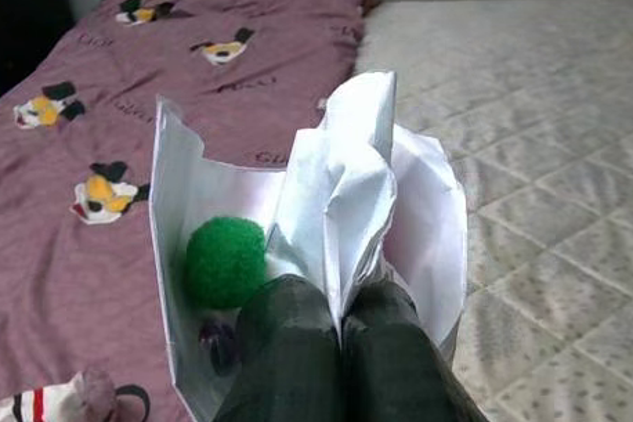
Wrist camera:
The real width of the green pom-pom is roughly 0.6 in.
